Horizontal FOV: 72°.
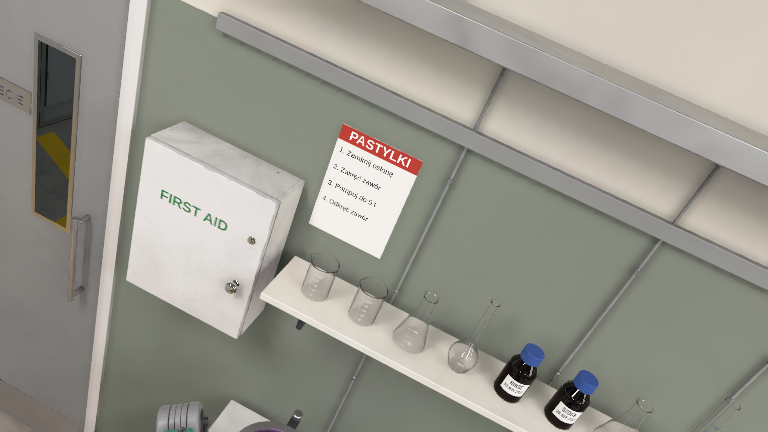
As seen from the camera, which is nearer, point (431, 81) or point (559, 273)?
point (431, 81)

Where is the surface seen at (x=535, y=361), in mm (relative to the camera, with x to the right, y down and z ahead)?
(335, 322, 1173)

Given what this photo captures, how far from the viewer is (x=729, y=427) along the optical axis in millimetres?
1280

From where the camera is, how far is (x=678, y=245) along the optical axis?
3.656 ft

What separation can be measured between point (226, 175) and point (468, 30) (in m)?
0.656

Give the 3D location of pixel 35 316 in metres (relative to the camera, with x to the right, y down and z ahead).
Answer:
(-1.270, 0.366, 1.930)

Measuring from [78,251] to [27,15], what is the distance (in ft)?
2.364

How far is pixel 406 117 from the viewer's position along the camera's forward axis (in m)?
1.175

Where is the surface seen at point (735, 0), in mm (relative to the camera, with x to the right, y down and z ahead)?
(619, -379, 933)

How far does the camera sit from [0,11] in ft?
4.642

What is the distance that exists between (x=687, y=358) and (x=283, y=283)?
97.1 centimetres

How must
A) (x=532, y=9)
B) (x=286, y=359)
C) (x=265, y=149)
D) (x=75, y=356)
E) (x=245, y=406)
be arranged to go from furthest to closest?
(x=75, y=356), (x=245, y=406), (x=286, y=359), (x=265, y=149), (x=532, y=9)

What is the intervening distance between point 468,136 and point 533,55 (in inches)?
11.59

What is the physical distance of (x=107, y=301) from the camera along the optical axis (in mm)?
1751

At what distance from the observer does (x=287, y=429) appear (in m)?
1.247

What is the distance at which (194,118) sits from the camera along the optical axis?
1370mm

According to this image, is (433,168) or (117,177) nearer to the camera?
(433,168)

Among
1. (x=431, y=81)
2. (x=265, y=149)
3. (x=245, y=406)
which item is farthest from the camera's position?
(x=245, y=406)

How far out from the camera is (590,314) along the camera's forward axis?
1266 millimetres

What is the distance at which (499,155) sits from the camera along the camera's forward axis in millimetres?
1149

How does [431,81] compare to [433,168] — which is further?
[433,168]

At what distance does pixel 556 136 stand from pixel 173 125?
37.97 inches

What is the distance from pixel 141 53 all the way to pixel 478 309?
106.6 centimetres
